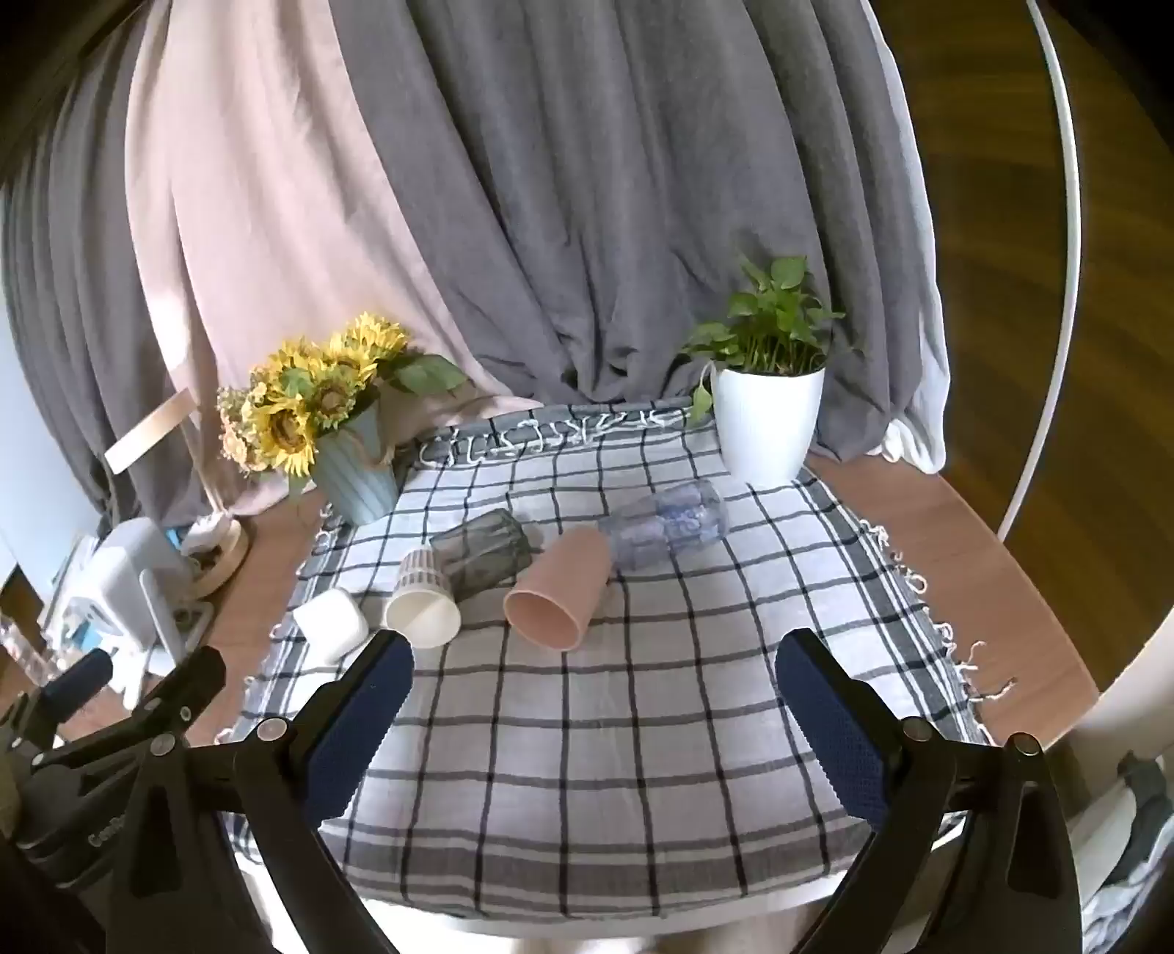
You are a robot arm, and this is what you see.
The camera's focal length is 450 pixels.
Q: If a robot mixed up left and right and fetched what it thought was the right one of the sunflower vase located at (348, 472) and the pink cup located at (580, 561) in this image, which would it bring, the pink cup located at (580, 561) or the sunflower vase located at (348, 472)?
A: the sunflower vase
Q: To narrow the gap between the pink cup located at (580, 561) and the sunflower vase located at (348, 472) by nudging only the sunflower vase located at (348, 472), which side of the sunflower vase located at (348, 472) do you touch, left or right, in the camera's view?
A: left
